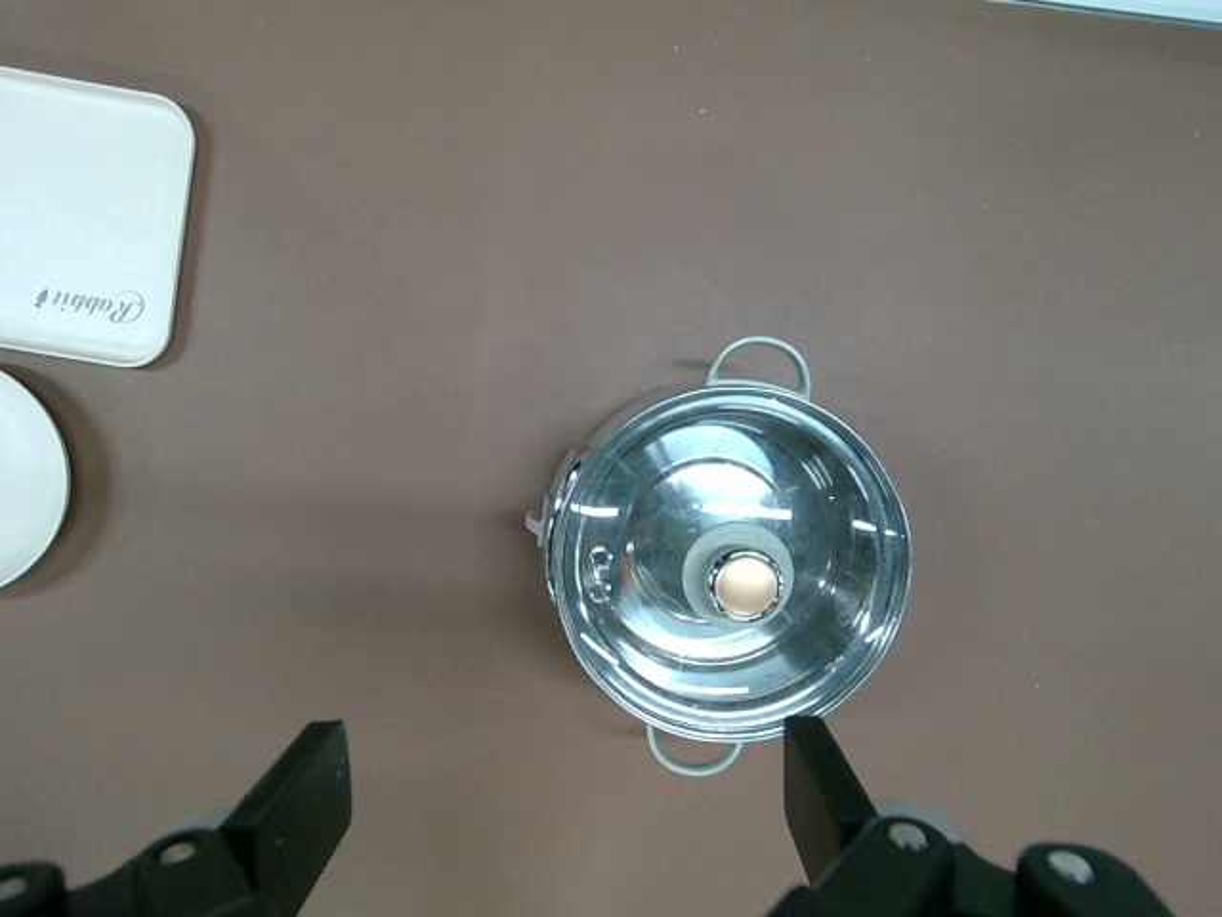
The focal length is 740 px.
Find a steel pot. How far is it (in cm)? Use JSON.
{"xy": [722, 533], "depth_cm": 46.2}
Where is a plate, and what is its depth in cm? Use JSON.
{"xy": [31, 447], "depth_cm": 60.0}
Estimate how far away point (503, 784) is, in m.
0.638
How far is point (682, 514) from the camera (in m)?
0.577
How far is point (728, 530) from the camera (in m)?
0.464
